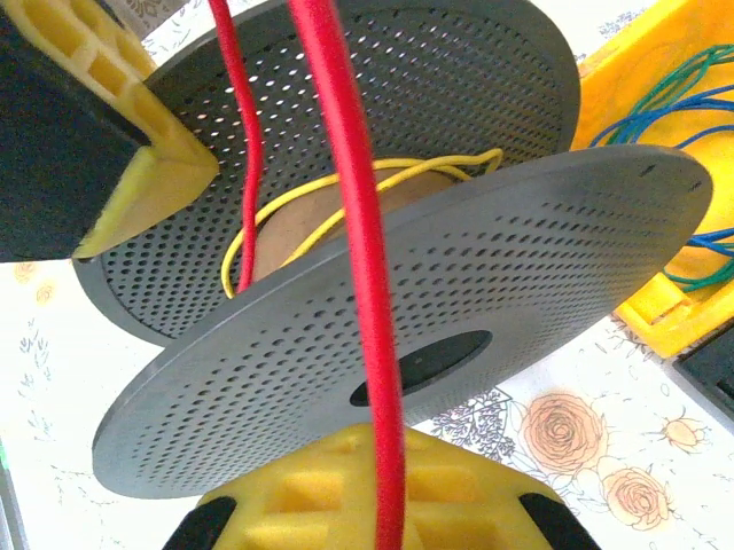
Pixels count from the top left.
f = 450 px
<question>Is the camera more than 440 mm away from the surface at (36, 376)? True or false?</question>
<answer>false</answer>
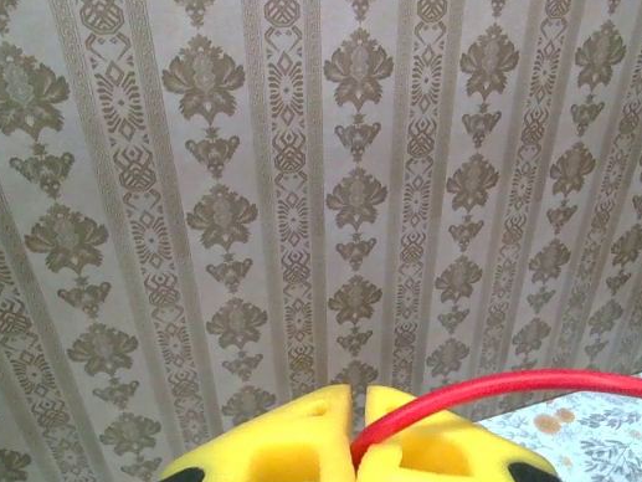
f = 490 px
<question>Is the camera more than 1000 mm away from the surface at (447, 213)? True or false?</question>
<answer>false</answer>
